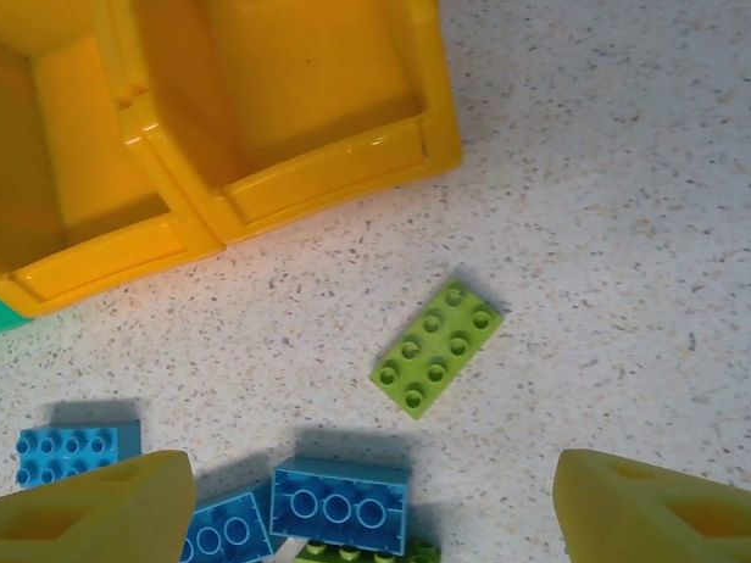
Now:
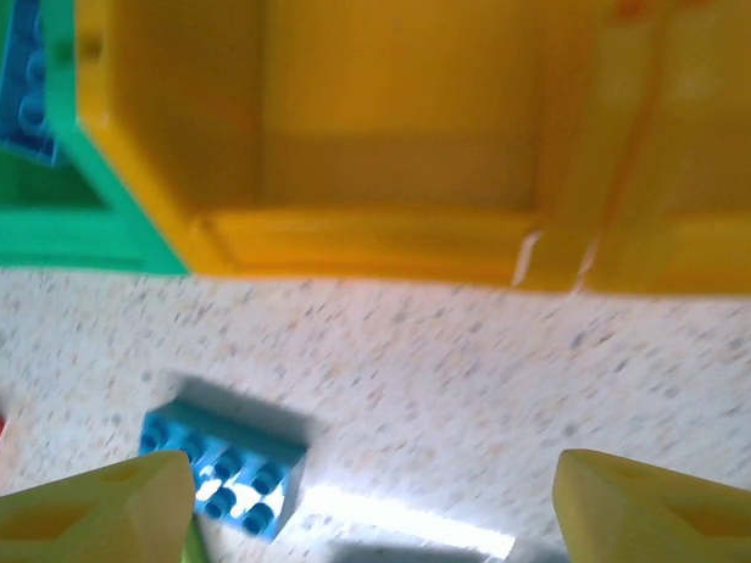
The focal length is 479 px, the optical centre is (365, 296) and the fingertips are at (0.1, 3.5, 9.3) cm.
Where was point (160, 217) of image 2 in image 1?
out of view
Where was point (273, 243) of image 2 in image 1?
[57, 277]
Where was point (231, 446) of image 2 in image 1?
[76, 430]
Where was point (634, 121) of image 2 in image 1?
[146, 148]
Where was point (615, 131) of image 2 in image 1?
[145, 155]
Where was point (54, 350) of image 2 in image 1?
out of view
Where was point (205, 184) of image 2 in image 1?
[11, 255]
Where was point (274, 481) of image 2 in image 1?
[108, 441]
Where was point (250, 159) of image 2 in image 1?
[54, 242]
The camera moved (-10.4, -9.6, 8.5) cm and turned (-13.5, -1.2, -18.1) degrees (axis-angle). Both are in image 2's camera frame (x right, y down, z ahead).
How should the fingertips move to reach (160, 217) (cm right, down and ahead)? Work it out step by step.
Same point in image 1: out of view, so can't triangulate
Estimated depth ≈ 13.8 cm
Right of the camera = (x − centre x) × depth ÷ focal length = (160 − 365) × 13.8 ÷ 479 = -5.9 cm
Down from the camera = (y − centre y) × depth ÷ focal length = (217 − 296) × 13.8 ÷ 479 = -2.3 cm
Offset = (right, down, depth) − fingertips = (-5.9, -2.3, 13.8) − (0.1, 3.5, 9.3) = (-6.0, -5.8, 4.5) cm
If I closed now, would that point be between the fingertips? no
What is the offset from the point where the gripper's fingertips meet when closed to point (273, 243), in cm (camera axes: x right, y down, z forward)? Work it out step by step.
Same point in image 1: (57, 277)
Lens distortion: small
With the camera's turn undone = (57, 277) rotated by (13.5, 1.2, 18.1) degrees = (93, 64)
Disparity in x = 93 − 273 = -180 px
Pixels from centre = 93 − 365 = -272 px
Depth = (focal length × move right − pixels from centre × move ahead) ÷ disparity = (479 × (-10.4) − (-272) × 8.5) ÷ (-180) = (-4981.6 − (-2312)) ÷ (-180) = -2669.6 ÷ (-180) = 14.8 cm
Right of the camera = (x − centre x) × depth ÷ focal length = (273 − 365) × 14.8 ÷ 479 = -2.8 cm
Down from the camera = (y − centre y) × depth ÷ focal length = (243 − 296) × 14.8 ÷ 479 = -1.6 cm
Offset = (right, down, depth) − fingertips = (-2.8, -1.6, 14.8) − (0.1, 3.5, 9.3) = (-2.9, -5.1, 5.5) cm
If I closed now, would that point be between the fingertips? no
